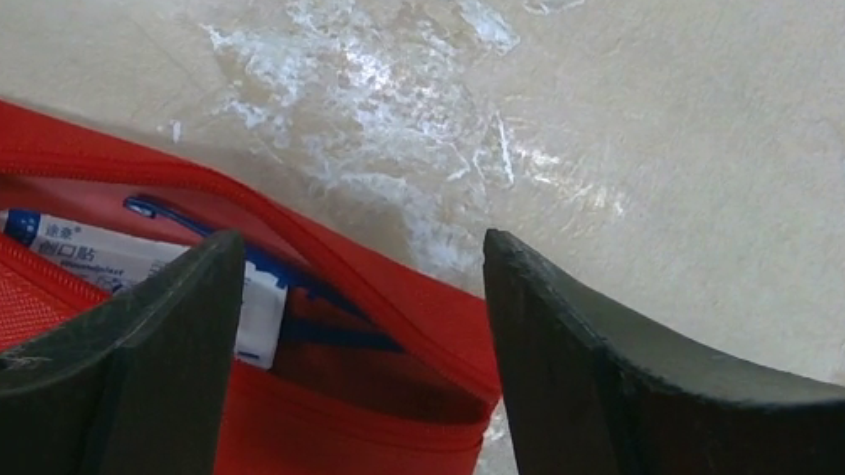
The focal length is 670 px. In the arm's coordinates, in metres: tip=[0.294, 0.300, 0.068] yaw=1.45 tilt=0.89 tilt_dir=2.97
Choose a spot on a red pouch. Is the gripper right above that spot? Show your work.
Red pouch: pixel (349, 450)
Going straight down, the gripper lands at: (355, 228)
Offset right in the picture ≈ -0.003 m
Offset up in the picture ≈ -0.052 m
Picture right, in the arm's axes = (cos(yaw), sin(yaw)) = (cos(1.45), sin(1.45)) = (0.121, 0.993)
Picture up, in the arm's axes = (-sin(yaw), cos(yaw)) = (-0.993, 0.121)
Move = offset right × picture right + offset up × picture up = -0.003 × (0.121, 0.993) + (-0.052) × (-0.993, 0.121) = (0.051, -0.009) m
Target = tip + move = (0.294, 0.300) + (0.051, -0.009) = (0.345, 0.291) m
Length of the move = √(0.051² + (-0.009)²) = 0.052 m
Lined up (within 0.02 m)? 0.052 ≥ 0.02, so no
